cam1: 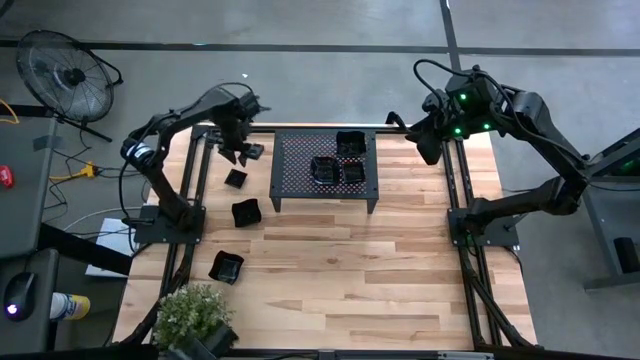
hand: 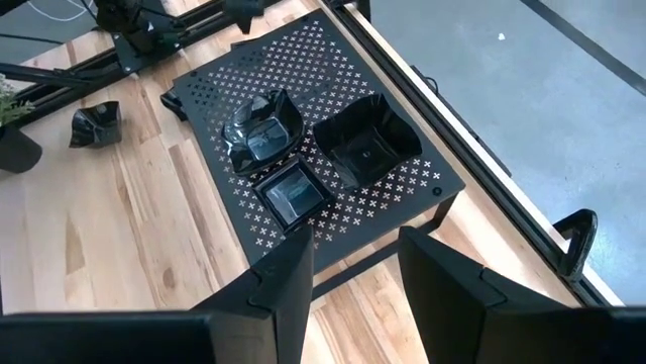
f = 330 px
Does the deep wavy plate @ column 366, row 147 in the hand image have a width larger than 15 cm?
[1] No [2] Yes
[1]
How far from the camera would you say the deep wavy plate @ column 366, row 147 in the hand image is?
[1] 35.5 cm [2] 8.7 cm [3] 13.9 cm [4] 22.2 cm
[1]
